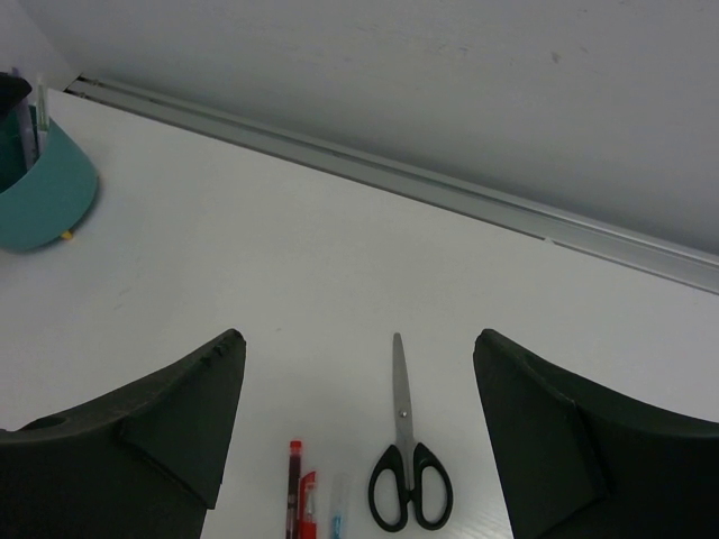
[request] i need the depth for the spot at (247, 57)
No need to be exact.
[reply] 52 cm
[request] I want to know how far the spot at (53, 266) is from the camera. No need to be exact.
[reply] 49 cm
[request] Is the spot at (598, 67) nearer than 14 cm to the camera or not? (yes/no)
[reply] No
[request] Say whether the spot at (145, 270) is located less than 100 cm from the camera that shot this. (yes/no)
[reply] Yes
